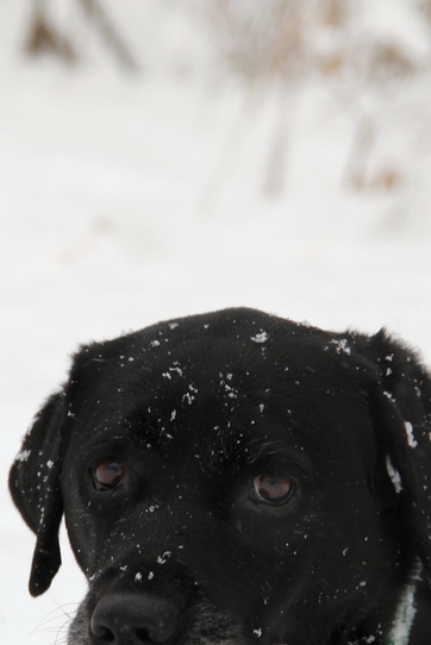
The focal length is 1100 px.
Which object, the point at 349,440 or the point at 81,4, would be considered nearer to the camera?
the point at 349,440

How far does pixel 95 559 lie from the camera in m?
1.93

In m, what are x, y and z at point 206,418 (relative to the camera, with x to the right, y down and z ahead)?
(-0.02, 0.16, 1.87)

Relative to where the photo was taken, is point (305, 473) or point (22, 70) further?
point (22, 70)

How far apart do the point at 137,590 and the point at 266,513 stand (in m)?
0.27

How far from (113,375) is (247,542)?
18.1 inches

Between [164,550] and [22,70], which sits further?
[22,70]

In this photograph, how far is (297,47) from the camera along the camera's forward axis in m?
8.52

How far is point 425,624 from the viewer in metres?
1.94

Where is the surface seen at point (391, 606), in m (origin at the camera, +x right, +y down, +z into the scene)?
(0.30, 0.49, 1.91)

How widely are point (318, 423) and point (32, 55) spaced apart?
9.16 meters

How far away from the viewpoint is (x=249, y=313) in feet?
6.94

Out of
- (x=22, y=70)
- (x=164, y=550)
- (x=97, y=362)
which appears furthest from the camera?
(x=22, y=70)

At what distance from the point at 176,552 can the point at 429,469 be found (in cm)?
46

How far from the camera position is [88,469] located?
1.98m

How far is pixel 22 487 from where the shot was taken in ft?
7.37

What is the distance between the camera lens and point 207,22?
10.5 metres

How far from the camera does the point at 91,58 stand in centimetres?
1097

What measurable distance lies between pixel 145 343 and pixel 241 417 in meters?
0.33

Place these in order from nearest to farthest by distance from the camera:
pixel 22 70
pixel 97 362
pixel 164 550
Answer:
1. pixel 164 550
2. pixel 97 362
3. pixel 22 70

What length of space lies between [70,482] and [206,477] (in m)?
0.34

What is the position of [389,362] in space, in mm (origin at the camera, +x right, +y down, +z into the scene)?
(317, 74, 2034)

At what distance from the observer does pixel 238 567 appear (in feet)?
5.84
